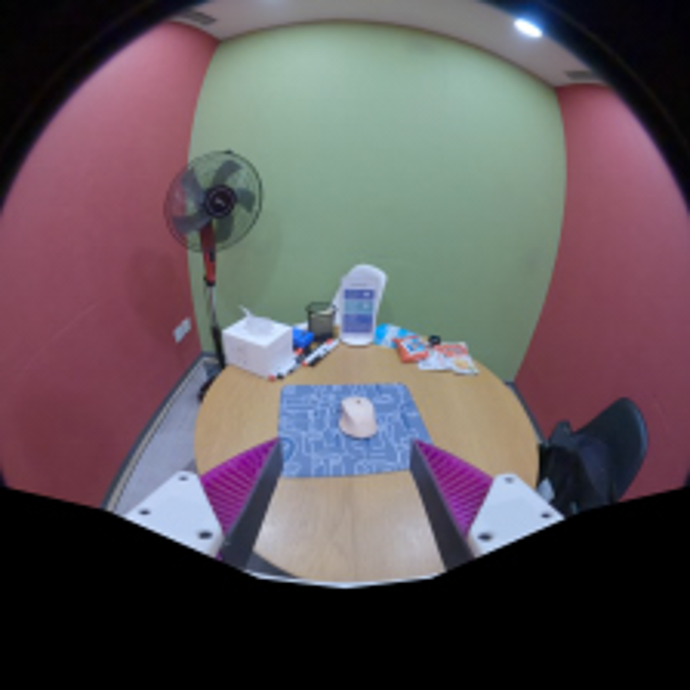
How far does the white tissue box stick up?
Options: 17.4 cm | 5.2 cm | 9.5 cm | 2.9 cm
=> 9.5 cm
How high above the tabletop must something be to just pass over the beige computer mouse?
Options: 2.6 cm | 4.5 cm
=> 4.5 cm
